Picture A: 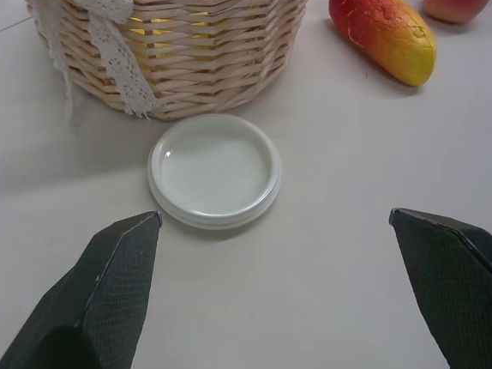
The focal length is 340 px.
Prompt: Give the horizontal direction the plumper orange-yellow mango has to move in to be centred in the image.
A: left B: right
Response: A

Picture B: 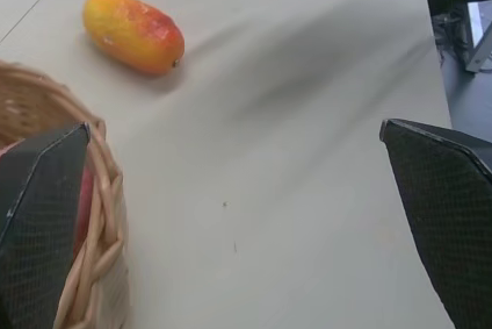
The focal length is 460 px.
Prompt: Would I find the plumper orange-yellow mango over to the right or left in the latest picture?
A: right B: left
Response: B

